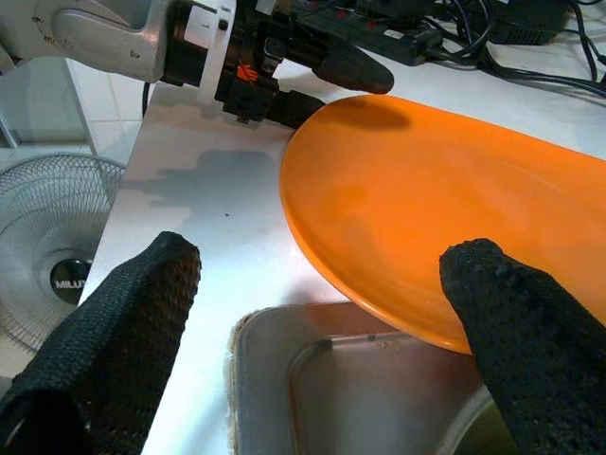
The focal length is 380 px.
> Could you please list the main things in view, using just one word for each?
Plate, fan, cables, gripper, basin
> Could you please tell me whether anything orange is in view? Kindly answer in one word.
Yes
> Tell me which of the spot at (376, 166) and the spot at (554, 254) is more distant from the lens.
The spot at (376, 166).
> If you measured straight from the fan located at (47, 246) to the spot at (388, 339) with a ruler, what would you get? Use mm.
718mm.
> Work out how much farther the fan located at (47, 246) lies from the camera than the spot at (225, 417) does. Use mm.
540mm.
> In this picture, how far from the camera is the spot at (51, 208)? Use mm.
670mm.
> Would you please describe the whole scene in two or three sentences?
A large orange plate sits on a white surface, overlapping the edge of a metal basin or tray, while another robot arm with a black gripper reaches in at its far edge. Black cables lie at the back, and a fan with a wire guard stands below on the left. Two dark, textured gripper fingers extend into view from the bottom.
